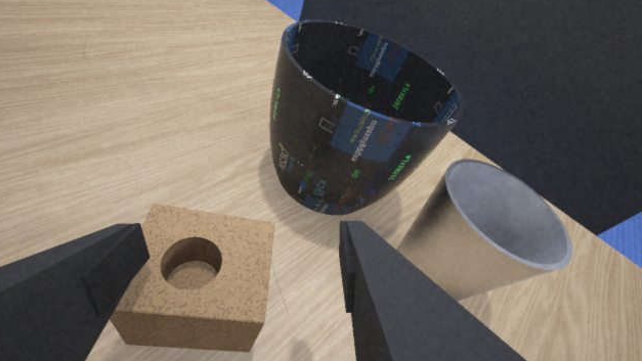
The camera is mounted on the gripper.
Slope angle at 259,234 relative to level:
0 deg
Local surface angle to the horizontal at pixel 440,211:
82 deg
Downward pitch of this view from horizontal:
44 deg
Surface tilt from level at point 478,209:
82 deg
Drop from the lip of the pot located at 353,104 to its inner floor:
0.11 m
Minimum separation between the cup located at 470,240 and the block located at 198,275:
0.10 m
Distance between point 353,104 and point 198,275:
0.12 m
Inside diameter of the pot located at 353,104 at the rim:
0.12 m
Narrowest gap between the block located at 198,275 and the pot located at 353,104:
0.05 m
